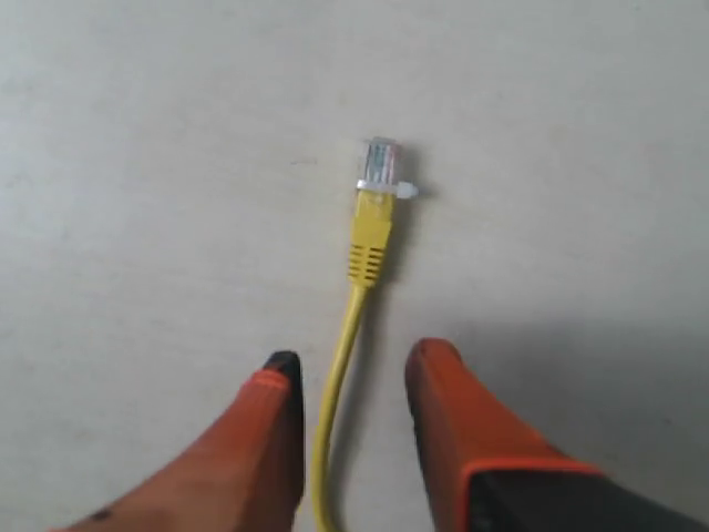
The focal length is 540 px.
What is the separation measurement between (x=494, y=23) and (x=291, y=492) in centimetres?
12.4

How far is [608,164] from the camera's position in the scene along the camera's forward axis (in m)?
0.15

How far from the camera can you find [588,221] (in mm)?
152

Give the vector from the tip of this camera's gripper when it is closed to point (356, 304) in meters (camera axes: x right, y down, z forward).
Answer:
(-0.001, -0.017, 0.030)

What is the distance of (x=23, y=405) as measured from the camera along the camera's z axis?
0.16 meters

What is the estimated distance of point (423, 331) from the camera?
157 mm

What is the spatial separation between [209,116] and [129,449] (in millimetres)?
100

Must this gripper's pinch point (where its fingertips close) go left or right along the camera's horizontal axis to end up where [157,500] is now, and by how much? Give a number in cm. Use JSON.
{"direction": "left", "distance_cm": 2.5}

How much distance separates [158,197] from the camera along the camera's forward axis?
0.15 meters

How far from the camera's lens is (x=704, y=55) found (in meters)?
0.15

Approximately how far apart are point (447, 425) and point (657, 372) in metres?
0.10

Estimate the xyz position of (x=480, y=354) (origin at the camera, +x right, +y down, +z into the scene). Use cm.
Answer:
(3.6, 3.2, 15.7)

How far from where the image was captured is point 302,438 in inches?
4.55

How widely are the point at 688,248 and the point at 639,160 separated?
0.093 feet

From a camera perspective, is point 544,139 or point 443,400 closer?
point 443,400

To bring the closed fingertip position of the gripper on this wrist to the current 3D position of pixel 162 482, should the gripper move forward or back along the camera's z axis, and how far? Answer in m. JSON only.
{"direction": "back", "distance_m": 0.049}

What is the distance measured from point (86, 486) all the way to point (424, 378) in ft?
0.40

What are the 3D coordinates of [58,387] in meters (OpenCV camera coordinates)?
(-0.086, 0.042, 0.161)

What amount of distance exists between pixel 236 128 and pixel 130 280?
53 mm

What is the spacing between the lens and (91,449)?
163 mm

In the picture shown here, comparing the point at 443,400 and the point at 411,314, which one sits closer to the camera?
the point at 443,400

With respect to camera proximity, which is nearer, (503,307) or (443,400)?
(443,400)

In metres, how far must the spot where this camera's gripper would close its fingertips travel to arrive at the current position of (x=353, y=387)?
0.04

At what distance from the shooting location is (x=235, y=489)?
69 mm

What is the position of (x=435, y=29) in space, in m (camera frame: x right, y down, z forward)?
(0.022, -0.057, 0.147)
